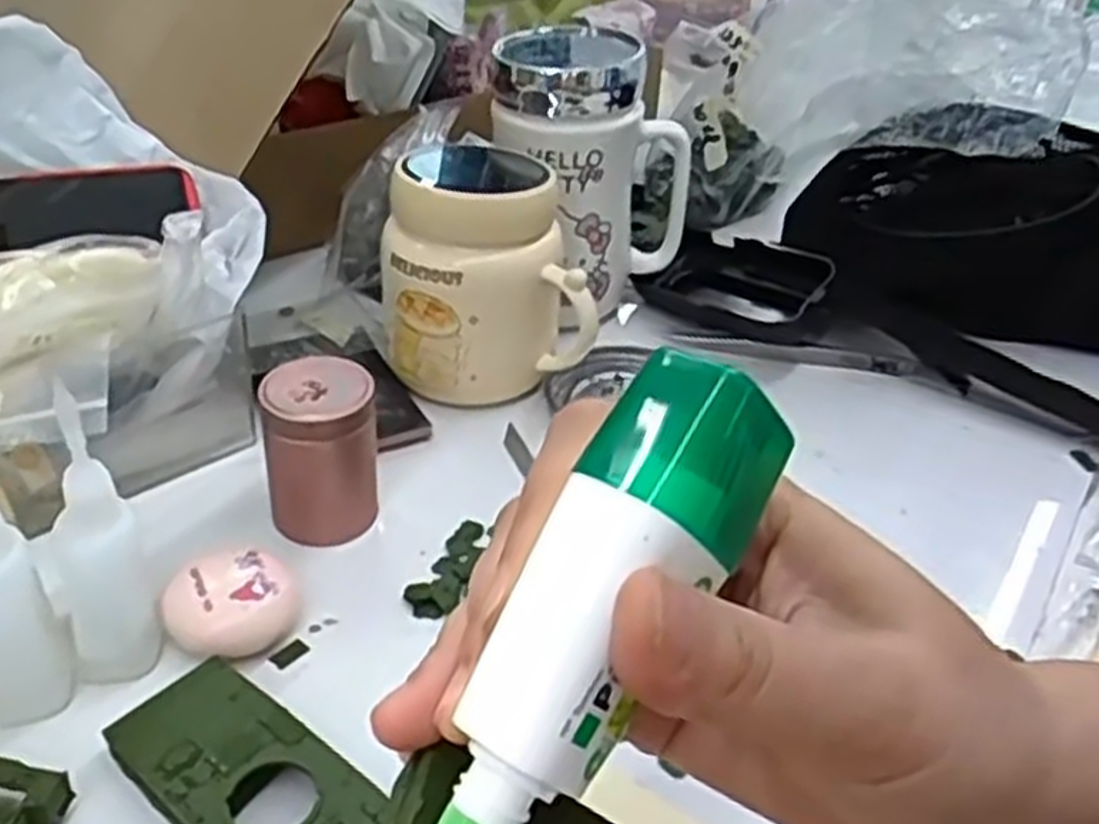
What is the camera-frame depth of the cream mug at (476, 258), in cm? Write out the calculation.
Edge pixels: (481, 144), (481, 408)
Real span parallel to the image plane: about 12.7 cm
Span in the image = 408 - 144 = 264 px
Focal length: about 1050 px
Depth = focal length * real span / span in the image = 1050 * 12.7 / 264 = 50.5 cm
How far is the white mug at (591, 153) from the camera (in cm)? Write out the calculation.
Edge pixels: (515, 32), (660, 271)
Real span parallel to the image plane: about 14.6 cm
Span in the image = sqrt((660 - 515)^2 + (271 - 32)^2) = 280 px
Depth = focal length * real span / span in the image = 1050 * 14.6 / 280 = 54.8 cm
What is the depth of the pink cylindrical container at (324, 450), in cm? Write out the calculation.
Edge pixels: (311, 356), (335, 546)
Real span parallel to the image plane: about 7.8 cm
Span in the image = sqrt((335 - 311)^2 + (546 - 356)^2) = 192 px
Depth = focal length * real span / span in the image = 1050 * 7.8 / 192 = 42.7 cm
